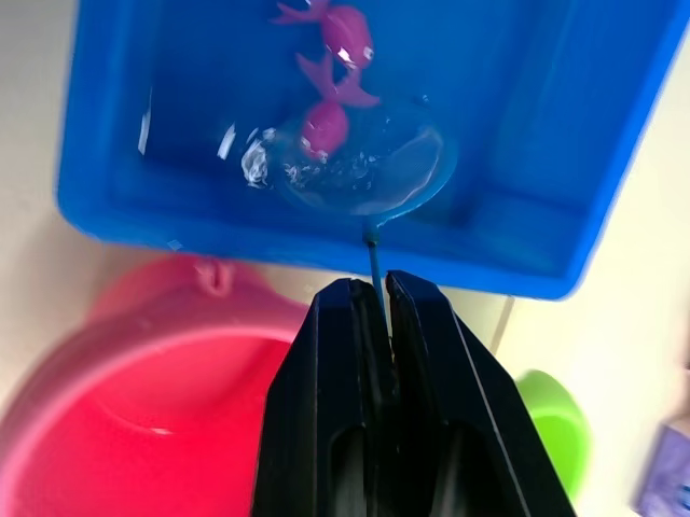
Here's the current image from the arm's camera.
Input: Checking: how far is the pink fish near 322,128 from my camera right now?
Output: Roughly 0.173 m.
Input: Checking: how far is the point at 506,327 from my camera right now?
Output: Roughly 0.272 m.
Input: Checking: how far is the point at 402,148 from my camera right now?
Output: Roughly 0.183 m.
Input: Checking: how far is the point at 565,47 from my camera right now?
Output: Roughly 0.199 m.
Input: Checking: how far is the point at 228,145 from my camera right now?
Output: Roughly 0.165 m.
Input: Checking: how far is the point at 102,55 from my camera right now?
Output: Roughly 0.099 m.
